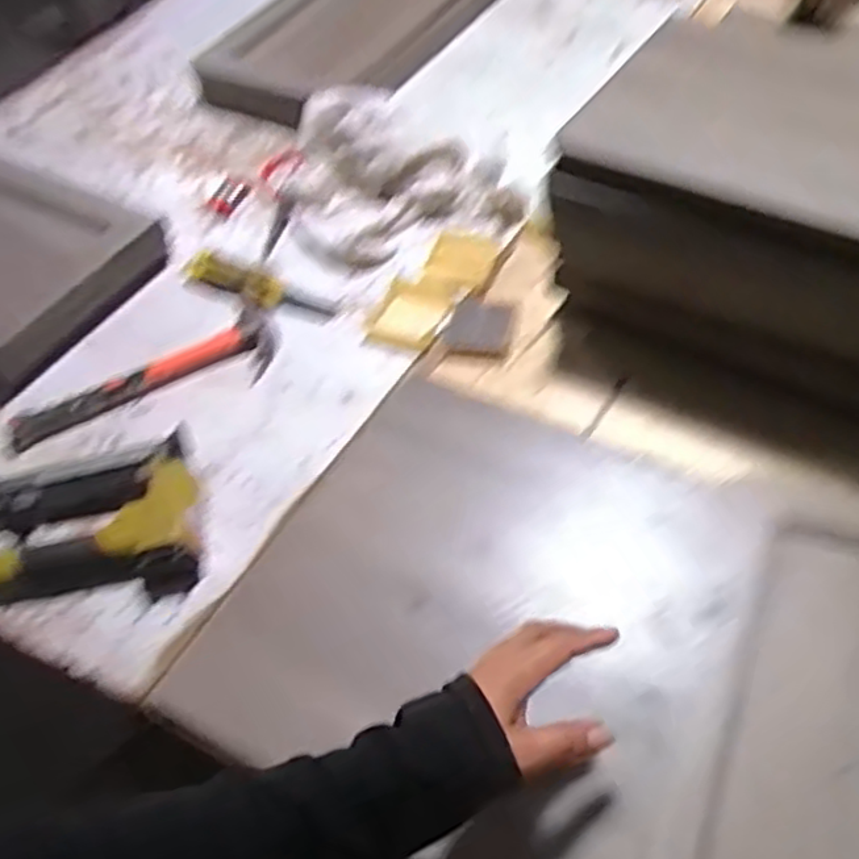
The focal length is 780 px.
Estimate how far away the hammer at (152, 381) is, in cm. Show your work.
Edge pixels: (13, 454), (274, 333)
Real size across the view ≈ 27.5 cm
Apparent size = sqrt((274 - 13)^2 + (454 - 333)^2) = 288 px
Distance from the camera = focal length * real size / apparent size = 780 * 27.5 / 288 = 74.5 cm
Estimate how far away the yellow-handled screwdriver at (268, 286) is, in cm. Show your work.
Edge pixels: (190, 260), (335, 316)
Real size across the view ≈ 16.2 cm
Apparent size = sqrt((335 - 190)^2 + (316 - 260)^2) = 155 px
Distance from the camera = focal length * real size / apparent size = 780 * 16.2 / 155 = 81.5 cm
